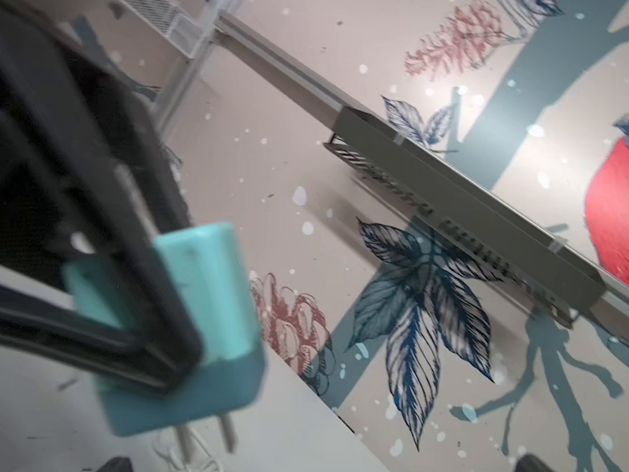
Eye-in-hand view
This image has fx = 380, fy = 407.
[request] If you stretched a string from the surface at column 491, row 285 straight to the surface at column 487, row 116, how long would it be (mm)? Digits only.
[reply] 264
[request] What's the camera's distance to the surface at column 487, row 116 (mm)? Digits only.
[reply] 639
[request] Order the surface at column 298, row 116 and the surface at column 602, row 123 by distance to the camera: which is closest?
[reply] surface at column 602, row 123
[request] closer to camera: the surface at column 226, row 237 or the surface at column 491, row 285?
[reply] surface at column 226, row 237
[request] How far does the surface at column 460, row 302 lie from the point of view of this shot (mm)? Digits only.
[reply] 623
